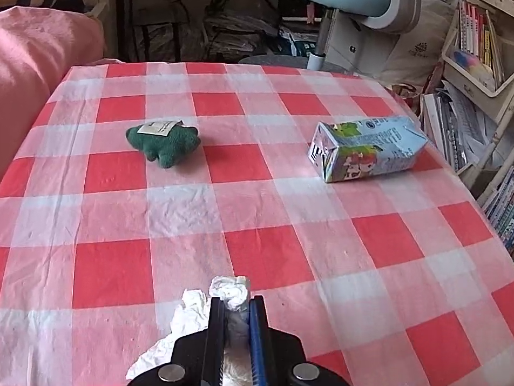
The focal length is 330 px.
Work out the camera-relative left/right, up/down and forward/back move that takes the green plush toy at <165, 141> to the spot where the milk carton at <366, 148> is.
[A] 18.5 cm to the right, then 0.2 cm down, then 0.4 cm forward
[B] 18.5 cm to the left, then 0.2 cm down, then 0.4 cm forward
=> [A]
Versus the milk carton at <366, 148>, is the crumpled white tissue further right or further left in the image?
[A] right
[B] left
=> [B]
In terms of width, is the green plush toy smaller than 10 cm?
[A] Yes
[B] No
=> [A]
